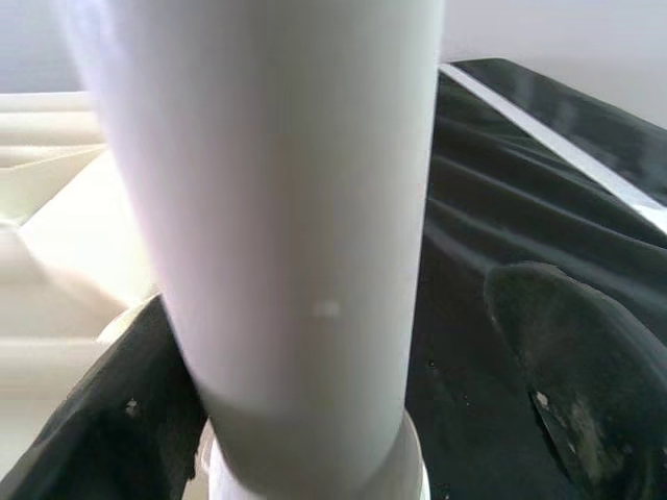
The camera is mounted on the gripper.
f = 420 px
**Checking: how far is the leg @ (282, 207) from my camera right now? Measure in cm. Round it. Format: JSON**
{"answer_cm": 5}

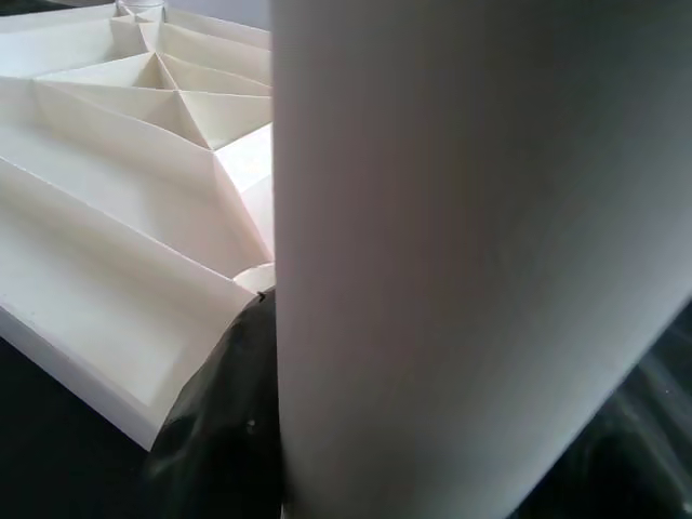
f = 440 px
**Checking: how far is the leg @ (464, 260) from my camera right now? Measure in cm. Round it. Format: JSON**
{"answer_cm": 5}

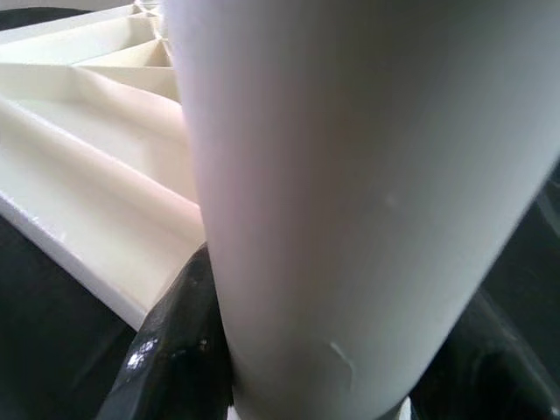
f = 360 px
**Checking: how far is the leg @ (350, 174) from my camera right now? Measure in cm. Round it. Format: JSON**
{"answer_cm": 5}

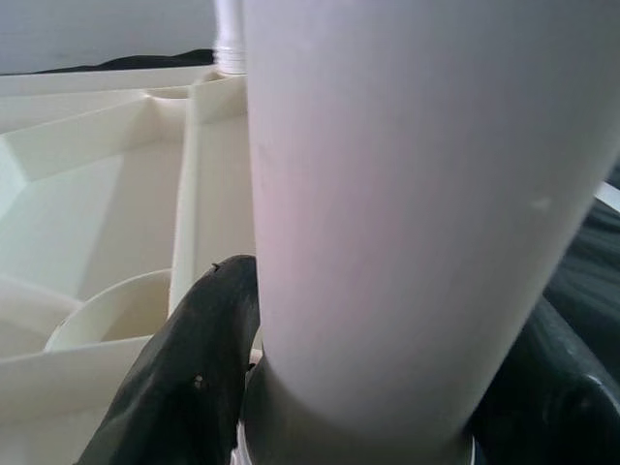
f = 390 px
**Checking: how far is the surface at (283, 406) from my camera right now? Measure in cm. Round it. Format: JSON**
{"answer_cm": 6}

